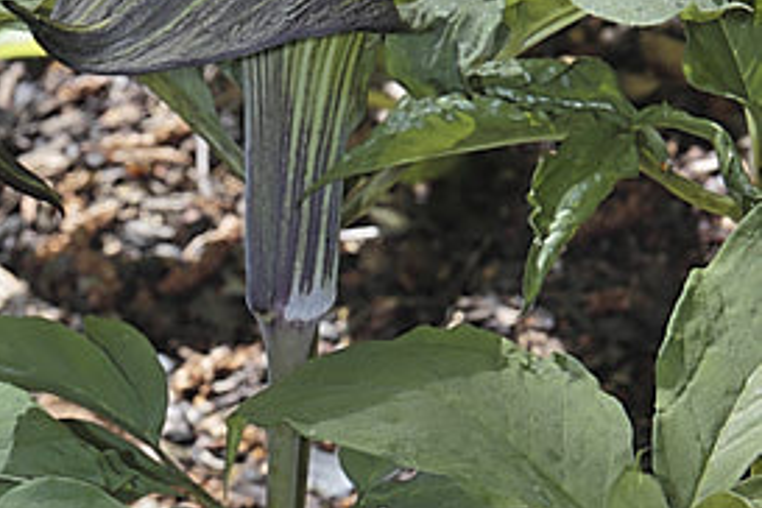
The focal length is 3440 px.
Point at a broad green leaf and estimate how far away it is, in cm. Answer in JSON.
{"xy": [473, 425], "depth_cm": 78.8}
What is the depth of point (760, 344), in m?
0.788
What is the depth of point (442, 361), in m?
0.800
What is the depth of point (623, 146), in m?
0.827
